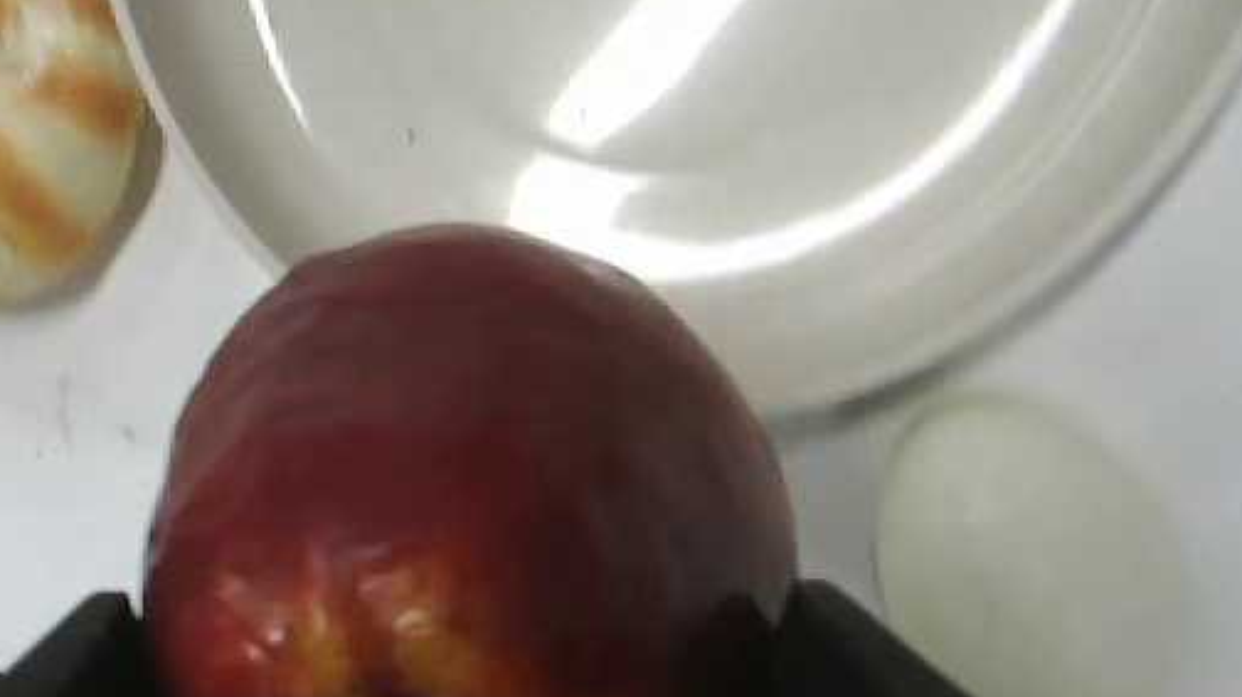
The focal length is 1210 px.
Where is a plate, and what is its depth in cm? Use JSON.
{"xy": [856, 124], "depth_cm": 19.5}
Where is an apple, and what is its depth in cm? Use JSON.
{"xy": [474, 545], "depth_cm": 9.4}
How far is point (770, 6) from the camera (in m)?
0.199
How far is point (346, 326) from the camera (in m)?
0.110
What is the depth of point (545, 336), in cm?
10.9
